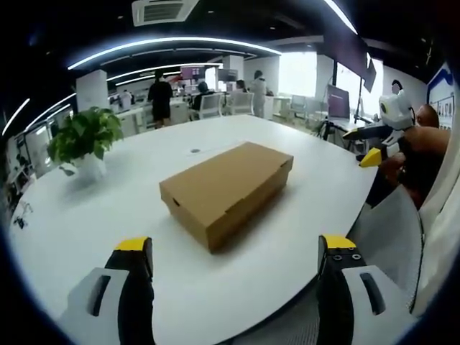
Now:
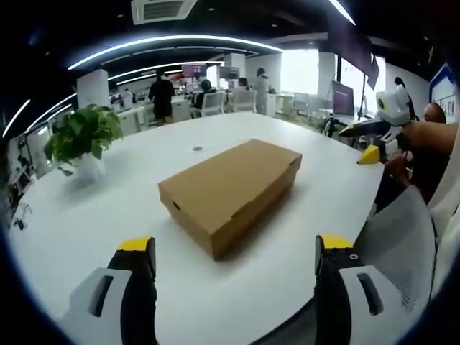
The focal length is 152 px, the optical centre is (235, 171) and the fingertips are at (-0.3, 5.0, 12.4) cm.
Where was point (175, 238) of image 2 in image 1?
[175, 234]
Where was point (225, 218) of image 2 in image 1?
[219, 212]
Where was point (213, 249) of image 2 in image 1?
[208, 242]
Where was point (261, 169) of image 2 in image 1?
[254, 170]
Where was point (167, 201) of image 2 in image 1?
[168, 199]
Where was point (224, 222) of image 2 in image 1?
[218, 216]
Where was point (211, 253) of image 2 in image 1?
[207, 246]
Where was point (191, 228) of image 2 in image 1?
[189, 224]
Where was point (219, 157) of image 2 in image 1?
[216, 159]
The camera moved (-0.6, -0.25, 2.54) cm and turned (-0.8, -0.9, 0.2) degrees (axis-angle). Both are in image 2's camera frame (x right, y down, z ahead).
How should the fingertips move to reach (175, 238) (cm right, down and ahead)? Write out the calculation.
Same point in image 1: (175, 234)
Lens distortion: too large to triangulate
Estimated depth: about 25.9 cm
Right of the camera: about -11.7 cm
Down from the camera: about 13.1 cm
Offset = (right, down, depth) - fingertips = (-11.7, 13.1, 25.9) - (-0.3, 5.0, 12.4) = (-11.4, 8.1, 13.5) cm
Would the fingertips close on that exact spot? no
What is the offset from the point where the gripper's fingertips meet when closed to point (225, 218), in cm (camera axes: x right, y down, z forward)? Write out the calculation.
Same point in image 1: (219, 212)
Lens distortion: small
Without the rotation = (219, 212) rotated by (0.8, 0.9, -0.2) degrees = (222, 210)
Shift in y = 210 - 218 = -8 px, too small to triangulate
Estimated depth: about 19.5 cm
Right of the camera: about -1.4 cm
Down from the camera: about 6.2 cm
Offset = (right, down, depth) - fingertips = (-1.4, 6.2, 19.5) - (-0.3, 5.0, 12.4) = (-1.1, 1.2, 7.1) cm
Would the fingertips close on that exact spot? no
